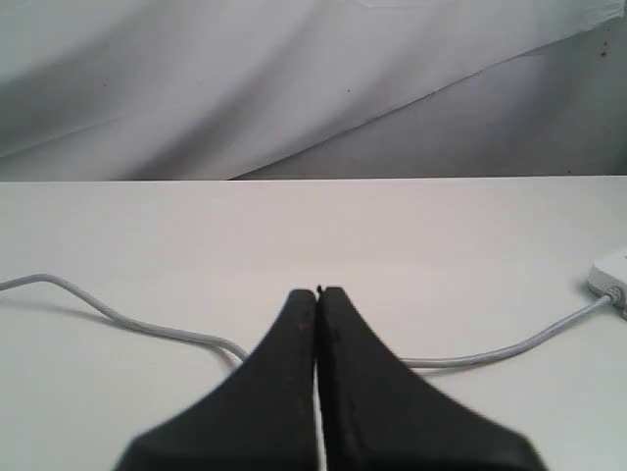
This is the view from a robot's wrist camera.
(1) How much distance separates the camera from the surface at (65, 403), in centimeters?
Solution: Roughly 34.5 centimeters.
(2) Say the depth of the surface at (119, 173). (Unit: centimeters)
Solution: Close to 88.2 centimeters.
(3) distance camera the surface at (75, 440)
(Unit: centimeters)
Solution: Depth: 31.8 centimeters.
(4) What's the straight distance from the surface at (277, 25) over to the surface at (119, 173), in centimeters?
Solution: About 38.7 centimeters.
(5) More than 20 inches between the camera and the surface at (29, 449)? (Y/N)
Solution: N
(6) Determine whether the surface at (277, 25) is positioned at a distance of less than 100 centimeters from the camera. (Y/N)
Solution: Y
